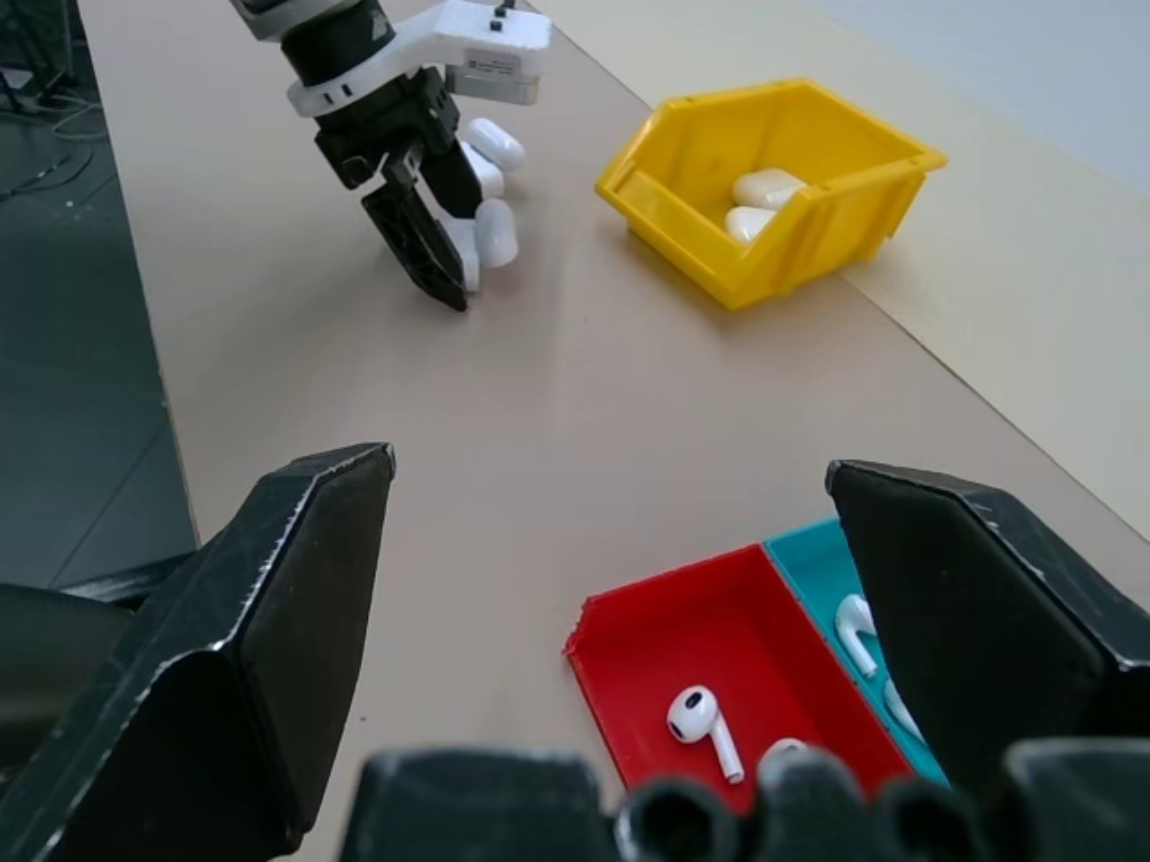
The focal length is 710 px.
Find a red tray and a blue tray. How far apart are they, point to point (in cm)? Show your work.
Red tray: at (721, 624), depth ≈ 25.7 cm
Blue tray: at (813, 557), depth ≈ 27.4 cm
Gap in the image plane ≈ 4.5 cm
Depth gap = 27.4 - 25.7 = 1.7 cm
Distance = √(gap in the image plane² + depth gap²) = √(4.5² + 1.7²) = 4.8 cm
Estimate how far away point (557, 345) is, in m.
0.349
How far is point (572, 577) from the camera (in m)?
0.263
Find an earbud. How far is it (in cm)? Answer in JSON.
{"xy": [692, 717], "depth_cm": 22.6}
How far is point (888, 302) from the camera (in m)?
0.421
